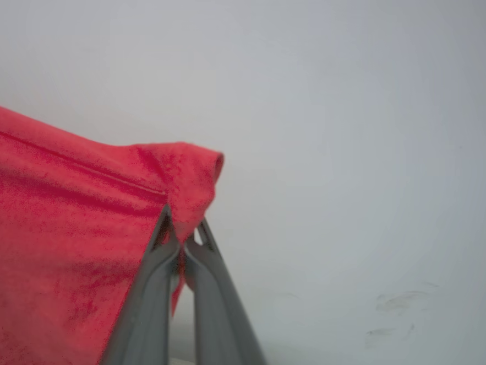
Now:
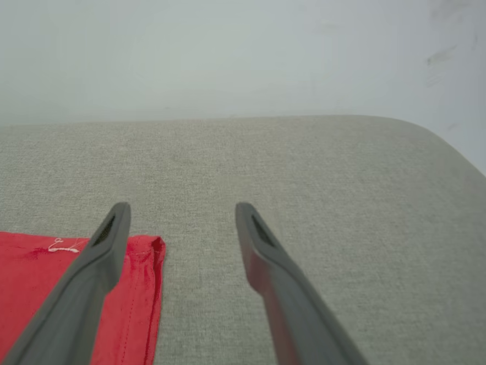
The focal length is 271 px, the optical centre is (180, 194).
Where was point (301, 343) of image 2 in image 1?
on the gripper
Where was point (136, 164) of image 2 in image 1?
out of view
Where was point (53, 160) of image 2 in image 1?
out of view
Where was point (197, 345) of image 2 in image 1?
out of view
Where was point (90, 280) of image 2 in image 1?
on the gripper
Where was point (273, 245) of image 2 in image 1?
on the gripper
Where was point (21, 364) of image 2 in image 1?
on the gripper
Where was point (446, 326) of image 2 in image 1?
out of view
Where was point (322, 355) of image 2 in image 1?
on the gripper
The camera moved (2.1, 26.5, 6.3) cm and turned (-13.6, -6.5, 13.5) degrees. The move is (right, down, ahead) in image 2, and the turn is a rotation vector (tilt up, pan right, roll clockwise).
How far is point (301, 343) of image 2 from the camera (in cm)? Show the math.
In image 1: it moves with the camera, so can't triangulate
Depth by eye ≈ 6.1 cm
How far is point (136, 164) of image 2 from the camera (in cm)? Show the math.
In image 1: out of view, so can't triangulate
Depth by eye ≈ 29.3 cm
